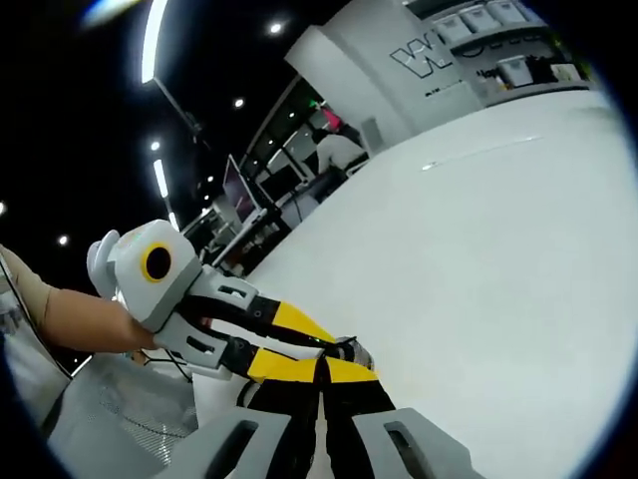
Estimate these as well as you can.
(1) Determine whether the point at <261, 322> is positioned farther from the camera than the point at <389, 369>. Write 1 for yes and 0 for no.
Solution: 1
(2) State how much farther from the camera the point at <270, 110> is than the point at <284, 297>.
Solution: 2783 mm
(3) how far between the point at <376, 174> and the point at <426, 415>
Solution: 656 mm
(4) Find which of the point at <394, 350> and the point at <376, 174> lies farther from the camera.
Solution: the point at <376, 174>
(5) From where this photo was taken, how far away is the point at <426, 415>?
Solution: 77 mm
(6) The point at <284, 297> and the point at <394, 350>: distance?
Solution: 216 mm
